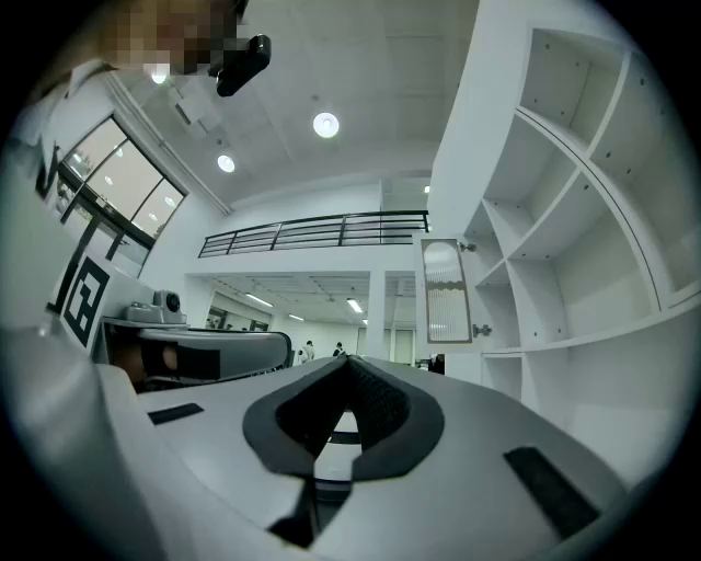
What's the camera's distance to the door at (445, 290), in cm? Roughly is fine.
Roughly 74cm.
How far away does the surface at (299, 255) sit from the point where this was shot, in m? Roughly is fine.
Roughly 2.79m.
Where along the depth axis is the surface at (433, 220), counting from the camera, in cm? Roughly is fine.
Roughly 241cm.
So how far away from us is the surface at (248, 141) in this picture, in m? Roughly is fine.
Roughly 2.84m.
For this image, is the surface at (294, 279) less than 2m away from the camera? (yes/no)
No.
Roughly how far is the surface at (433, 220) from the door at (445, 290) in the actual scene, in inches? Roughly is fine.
Roughly 83in.
